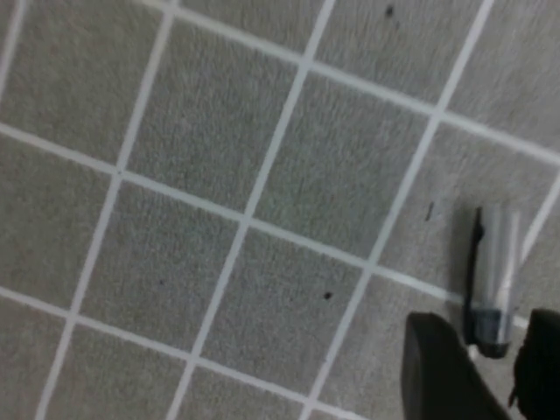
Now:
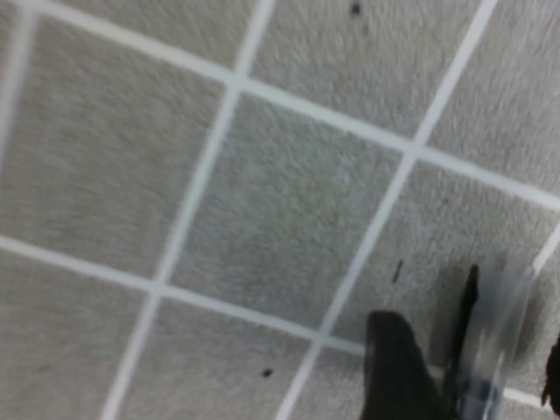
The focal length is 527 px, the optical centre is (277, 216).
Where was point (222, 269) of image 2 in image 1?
[292, 208]
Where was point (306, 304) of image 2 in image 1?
[357, 239]
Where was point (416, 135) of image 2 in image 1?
[439, 102]
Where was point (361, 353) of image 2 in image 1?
[402, 283]
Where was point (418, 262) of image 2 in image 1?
[446, 204]
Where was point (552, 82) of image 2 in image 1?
[540, 62]
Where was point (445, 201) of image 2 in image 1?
[465, 155]
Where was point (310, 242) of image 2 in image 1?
[359, 187]
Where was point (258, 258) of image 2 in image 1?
[320, 199]
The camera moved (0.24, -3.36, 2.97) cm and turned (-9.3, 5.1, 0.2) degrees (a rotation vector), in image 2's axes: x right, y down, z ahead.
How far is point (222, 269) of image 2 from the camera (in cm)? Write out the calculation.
In image 1: (292, 208)
Lens distortion: small
Corrected for the turn = (292, 208) rotated by (9.3, -5.1, -0.2) degrees = (245, 121)
Parallax in y = 121 − 269 = -148 px
Pixels from centre = 121 − 216 = -95 px
Depth = (focal length × move down − pixels from centre × move ahead) ÷ parallax = (527 × (-3.36) − (-95) × 2.97) ÷ (-148) = (-1770.72 − (-282.15)) ÷ (-148) = -1488.57 ÷ (-148) = 10.1 cm
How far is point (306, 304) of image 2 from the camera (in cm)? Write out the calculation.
In image 1: (357, 239)
Lens distortion: small
Corrected for the turn = (357, 239) rotated by (9.3, -5.1, -0.2) degrees = (310, 153)
Parallax in y = 153 − 304 = -151 px
Pixels from centre = 153 − 216 = -63 px
Depth = (focal length × move down − pixels from centre × move ahead) ÷ parallax = (527 × (-3.36) − (-63) × 2.97) ÷ (-151) = (-1770.72 − (-187.11)) ÷ (-151) = -1583.61 ÷ (-151) = 10.5 cm
